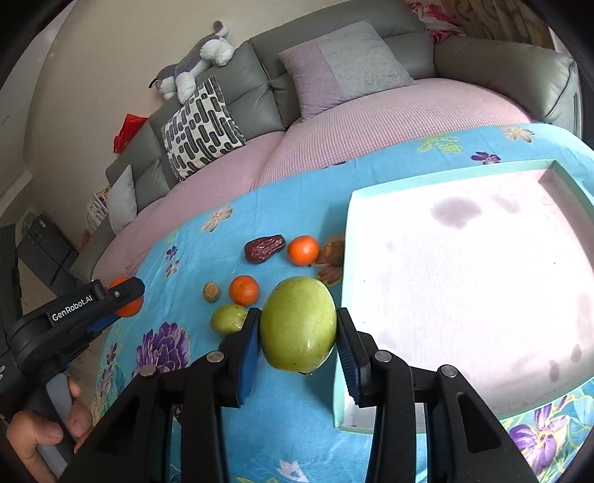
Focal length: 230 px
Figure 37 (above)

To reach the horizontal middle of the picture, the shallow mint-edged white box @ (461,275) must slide left.
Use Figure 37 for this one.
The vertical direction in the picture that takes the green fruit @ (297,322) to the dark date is up.
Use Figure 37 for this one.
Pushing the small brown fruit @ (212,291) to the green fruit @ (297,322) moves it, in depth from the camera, closer
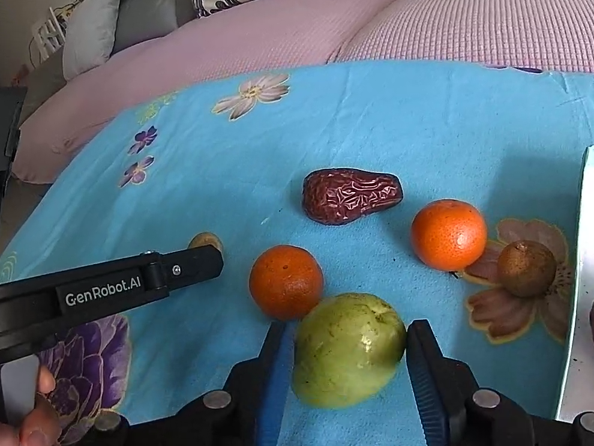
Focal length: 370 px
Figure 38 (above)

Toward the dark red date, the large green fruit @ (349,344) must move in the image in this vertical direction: up.
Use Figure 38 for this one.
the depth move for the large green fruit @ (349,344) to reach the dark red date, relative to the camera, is farther
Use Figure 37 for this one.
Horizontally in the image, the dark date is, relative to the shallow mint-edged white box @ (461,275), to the left.
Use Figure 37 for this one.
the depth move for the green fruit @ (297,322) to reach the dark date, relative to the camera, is farther
